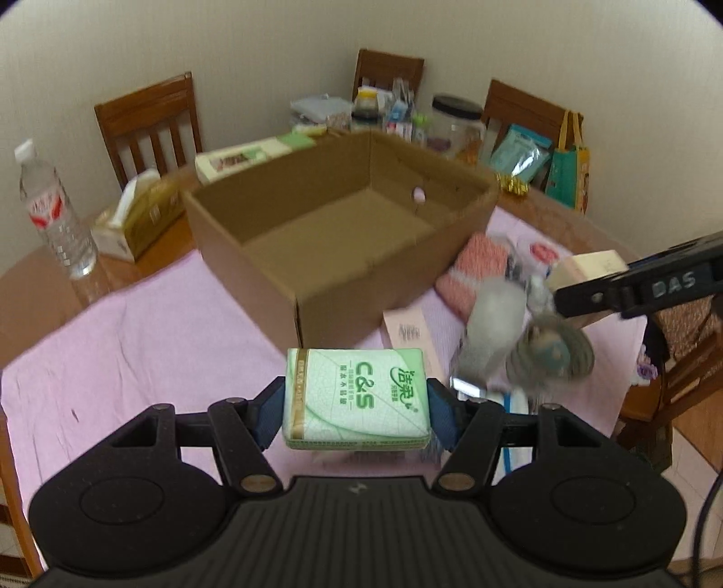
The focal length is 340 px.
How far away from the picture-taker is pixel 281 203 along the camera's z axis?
16.80 inches

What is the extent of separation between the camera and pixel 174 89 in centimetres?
92.3

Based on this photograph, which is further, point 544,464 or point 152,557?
point 544,464

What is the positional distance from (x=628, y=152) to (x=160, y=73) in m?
1.69

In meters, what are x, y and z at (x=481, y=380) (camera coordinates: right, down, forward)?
(0.108, 0.066, 0.277)

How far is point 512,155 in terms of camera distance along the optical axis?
1003mm

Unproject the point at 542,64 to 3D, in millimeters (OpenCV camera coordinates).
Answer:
(651, -849, 828)

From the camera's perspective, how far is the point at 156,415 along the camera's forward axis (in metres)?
0.08

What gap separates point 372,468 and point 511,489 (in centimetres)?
21.5

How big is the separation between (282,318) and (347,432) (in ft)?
0.49

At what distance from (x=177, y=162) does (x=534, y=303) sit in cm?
132.7

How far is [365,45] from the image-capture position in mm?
1300

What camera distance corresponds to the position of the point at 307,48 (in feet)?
3.91

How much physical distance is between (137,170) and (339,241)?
1080 mm

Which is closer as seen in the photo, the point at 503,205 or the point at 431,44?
the point at 503,205

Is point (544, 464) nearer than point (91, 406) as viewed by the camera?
Yes

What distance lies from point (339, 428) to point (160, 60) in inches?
54.18

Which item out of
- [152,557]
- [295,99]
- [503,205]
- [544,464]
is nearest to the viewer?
[152,557]

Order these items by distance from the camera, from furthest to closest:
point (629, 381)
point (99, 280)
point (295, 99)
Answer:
point (295, 99) → point (99, 280) → point (629, 381)

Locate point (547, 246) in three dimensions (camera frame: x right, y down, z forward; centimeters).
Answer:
(25.4, -7.8, 39.7)

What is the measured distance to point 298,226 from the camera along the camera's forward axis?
0.45m

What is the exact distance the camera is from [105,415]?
24.7 cm

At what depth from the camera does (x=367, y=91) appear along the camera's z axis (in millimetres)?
710
